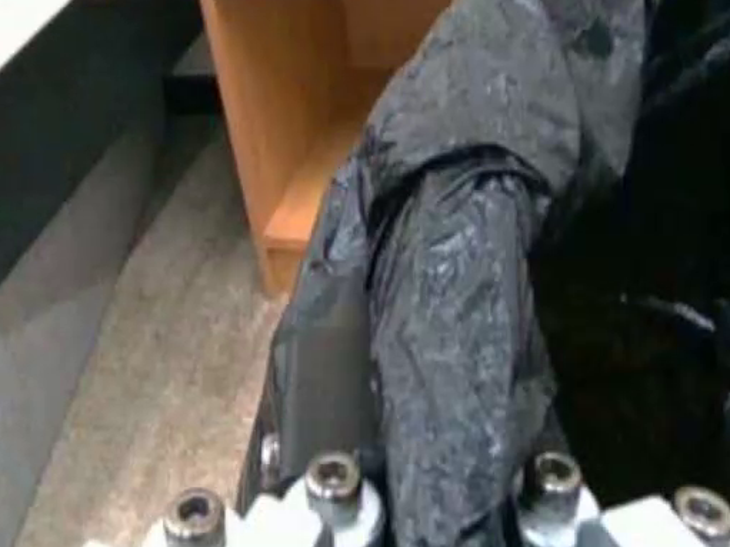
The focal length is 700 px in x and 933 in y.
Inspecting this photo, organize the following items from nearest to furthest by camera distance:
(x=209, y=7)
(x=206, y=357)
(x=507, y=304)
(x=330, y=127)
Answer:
(x=507, y=304) → (x=209, y=7) → (x=206, y=357) → (x=330, y=127)

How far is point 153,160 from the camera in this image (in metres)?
0.975

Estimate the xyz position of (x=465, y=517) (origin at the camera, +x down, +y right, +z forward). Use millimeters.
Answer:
(24, 13, 92)

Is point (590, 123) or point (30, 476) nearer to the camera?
point (590, 123)

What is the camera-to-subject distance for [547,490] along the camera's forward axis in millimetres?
95

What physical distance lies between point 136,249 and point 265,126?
10.30 inches

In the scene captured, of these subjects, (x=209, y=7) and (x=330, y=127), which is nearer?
(x=209, y=7)

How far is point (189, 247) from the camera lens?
34.53 inches

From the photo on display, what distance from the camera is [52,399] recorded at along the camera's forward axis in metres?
0.678

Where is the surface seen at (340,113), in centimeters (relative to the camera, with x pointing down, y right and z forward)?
(-15.5, -3.4, 90.5)

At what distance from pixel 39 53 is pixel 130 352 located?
0.959 feet

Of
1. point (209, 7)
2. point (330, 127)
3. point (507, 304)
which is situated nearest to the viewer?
point (507, 304)

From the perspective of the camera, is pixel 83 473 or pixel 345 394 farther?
pixel 83 473

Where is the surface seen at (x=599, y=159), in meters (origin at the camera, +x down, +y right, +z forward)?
(-0.016, 0.043, 0.132)

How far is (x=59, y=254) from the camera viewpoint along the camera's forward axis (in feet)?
2.291

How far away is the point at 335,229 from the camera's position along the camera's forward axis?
132 mm

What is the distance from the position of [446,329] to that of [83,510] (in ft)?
2.032

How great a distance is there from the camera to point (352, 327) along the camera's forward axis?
119 millimetres

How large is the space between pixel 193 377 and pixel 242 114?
0.704ft

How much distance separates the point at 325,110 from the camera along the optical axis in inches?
34.77

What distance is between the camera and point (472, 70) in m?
0.127

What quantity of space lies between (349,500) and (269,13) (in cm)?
67.3

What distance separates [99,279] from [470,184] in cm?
75.0
